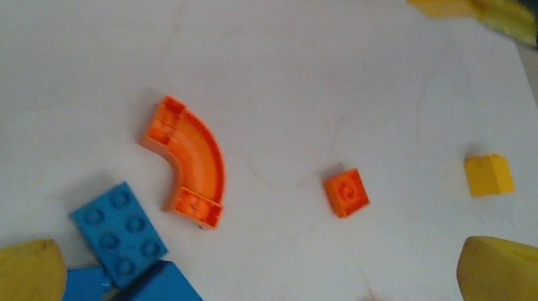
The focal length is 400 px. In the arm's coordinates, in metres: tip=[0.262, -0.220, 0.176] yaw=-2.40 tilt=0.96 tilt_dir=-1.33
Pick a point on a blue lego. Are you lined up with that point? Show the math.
Blue lego: at (114, 223)
Spot straight below the gripper: (109, 259)
Error right in the picture ≈ 0.001 m
Error up in the picture ≈ 0.018 m
Picture right, in the arm's axes = (cos(yaw), sin(yaw)) = (cos(-2.40), sin(-2.40)) = (-0.737, -0.675)
Picture up, in the arm's axes = (-sin(yaw), cos(yaw)) = (0.675, -0.737)
Move = error right × picture right + error up × picture up = 0.001 × (-0.737, -0.675) + 0.018 × (0.675, -0.737) = (0.011, -0.014) m
New position = tip + move = (0.262, -0.220) + (0.011, -0.014) = (0.273, -0.234) m
Distance to move = √(0.011² + (-0.014)²) = 0.018 m
Lined up (within 0.02 m)? 0.018 < 0.02, so yes
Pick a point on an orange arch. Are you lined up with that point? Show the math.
Orange arch: at (176, 134)
Spot straight below the gripper: (109, 259)
Error right in the picture ≈ 0.035 m
Error up in the picture ≈ 0.075 m
Picture right, in the arm's axes = (cos(yaw), sin(yaw)) = (cos(-2.40), sin(-2.40)) = (-0.737, -0.675)
Picture up, in the arm's axes = (-sin(yaw), cos(yaw)) = (0.675, -0.737)
Move = error right × picture right + error up × picture up = 0.035 × (-0.737, -0.675) + 0.075 × (0.675, -0.737) = (0.025, -0.079) m
New position = tip + move = (0.262, -0.220) + (0.025, -0.079) = (0.287, -0.299) m
Distance to move = √(0.025² + (-0.079)²) = 0.083 m
Lined up (within 0.02 m)? 0.083 ≥ 0.02, so no
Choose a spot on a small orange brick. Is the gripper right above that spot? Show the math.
Small orange brick: at (348, 197)
Spot straight below the gripper: (109, 259)
Error right in the picture ≈ 0.187 m
Error up in the picture ≈ 0.046 m
Picture right, in the arm's axes = (cos(yaw), sin(yaw)) = (cos(-2.40), sin(-2.40)) = (-0.737, -0.675)
Picture up, in the arm's axes = (-sin(yaw), cos(yaw)) = (0.675, -0.737)
Move = error right × picture right + error up × picture up = 0.187 × (-0.737, -0.675) + 0.046 × (0.675, -0.737) = (-0.107, -0.160) m
New position = tip + move = (0.262, -0.220) + (-0.107, -0.160) = (0.155, -0.380) m
Distance to move = √((-0.107)² + (-0.160)²) = 0.192 m
Lined up (within 0.02 m)? 0.192 ≥ 0.02, so no
